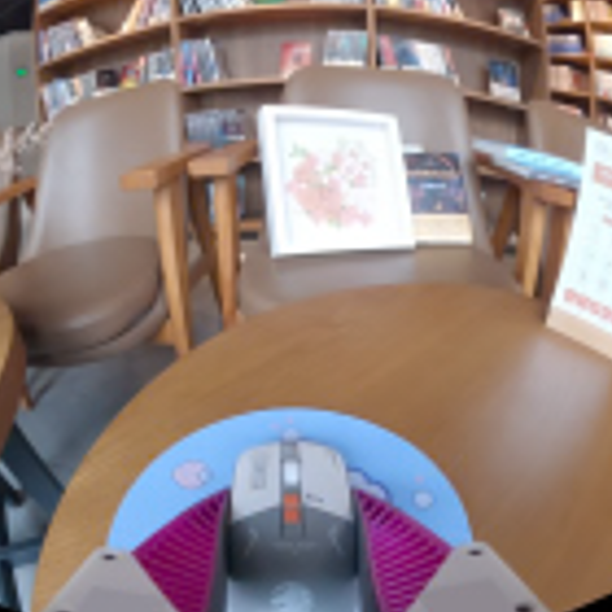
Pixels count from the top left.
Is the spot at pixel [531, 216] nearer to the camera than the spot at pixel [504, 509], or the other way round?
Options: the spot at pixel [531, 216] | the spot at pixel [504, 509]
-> the spot at pixel [504, 509]
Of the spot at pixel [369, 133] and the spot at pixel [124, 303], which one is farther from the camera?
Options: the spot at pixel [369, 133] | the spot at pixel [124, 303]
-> the spot at pixel [369, 133]
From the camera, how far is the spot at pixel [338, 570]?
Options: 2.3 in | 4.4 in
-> 4.4 in
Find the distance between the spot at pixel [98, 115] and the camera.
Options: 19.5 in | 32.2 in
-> 32.2 in
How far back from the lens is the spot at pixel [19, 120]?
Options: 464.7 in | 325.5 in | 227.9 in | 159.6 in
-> 159.6 in
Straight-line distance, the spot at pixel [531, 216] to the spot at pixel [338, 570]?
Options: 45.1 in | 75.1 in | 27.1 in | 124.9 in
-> 27.1 in
